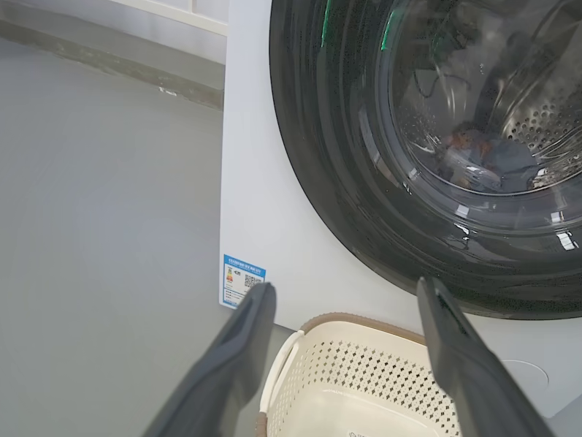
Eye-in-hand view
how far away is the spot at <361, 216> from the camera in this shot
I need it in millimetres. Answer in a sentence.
Looking through the camera, the spot at <361, 216> is about 378 millimetres away.
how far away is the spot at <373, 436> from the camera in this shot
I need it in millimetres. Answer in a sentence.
Looking through the camera, the spot at <373, 436> is about 472 millimetres away.
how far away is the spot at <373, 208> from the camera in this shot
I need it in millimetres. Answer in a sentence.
Looking through the camera, the spot at <373, 208> is about 373 millimetres away.
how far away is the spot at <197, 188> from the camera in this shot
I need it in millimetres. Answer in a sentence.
Looking through the camera, the spot at <197, 188> is about 886 millimetres away.
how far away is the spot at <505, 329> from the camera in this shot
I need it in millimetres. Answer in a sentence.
Looking through the camera, the spot at <505, 329> is about 425 millimetres away.
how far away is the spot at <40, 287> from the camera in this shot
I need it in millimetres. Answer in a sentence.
Looking through the camera, the spot at <40, 287> is about 611 millimetres away.
